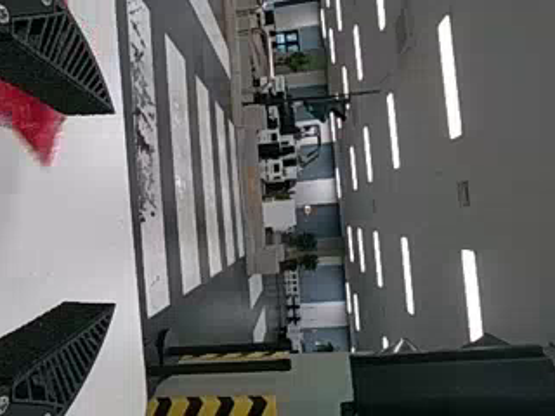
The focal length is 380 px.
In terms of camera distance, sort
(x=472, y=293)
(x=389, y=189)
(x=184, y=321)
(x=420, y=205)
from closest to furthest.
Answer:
(x=184, y=321) < (x=472, y=293) < (x=420, y=205) < (x=389, y=189)

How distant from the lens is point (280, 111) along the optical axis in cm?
962.0

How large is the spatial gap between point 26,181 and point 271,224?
842.6 centimetres

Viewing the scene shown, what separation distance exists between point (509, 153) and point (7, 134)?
349.0 cm

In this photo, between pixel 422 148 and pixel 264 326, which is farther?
pixel 264 326

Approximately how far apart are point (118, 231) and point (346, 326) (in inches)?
470.66

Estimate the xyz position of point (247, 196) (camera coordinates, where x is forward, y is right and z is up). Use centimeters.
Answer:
(708.8, -58.5, 21.2)

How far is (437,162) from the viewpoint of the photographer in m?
4.616

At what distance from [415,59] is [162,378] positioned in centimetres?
486.2

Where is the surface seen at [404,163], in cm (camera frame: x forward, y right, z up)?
(596.3, 194.5, 68.2)

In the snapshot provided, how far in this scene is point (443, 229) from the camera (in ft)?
15.162

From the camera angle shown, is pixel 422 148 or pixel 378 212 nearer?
pixel 422 148

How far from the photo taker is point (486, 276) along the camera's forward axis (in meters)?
3.639

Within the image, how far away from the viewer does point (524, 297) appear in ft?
10.034

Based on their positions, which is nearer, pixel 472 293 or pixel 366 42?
pixel 472 293

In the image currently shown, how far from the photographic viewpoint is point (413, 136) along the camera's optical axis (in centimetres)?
548.2

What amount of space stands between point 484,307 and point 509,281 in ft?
1.920

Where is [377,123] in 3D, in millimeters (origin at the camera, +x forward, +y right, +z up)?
(7554, 1936, 1652)

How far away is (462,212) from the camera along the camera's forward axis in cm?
407.4

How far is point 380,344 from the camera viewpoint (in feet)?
28.801

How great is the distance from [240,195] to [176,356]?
12.812ft

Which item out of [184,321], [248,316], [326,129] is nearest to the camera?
[184,321]

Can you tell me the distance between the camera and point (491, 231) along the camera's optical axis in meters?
3.482
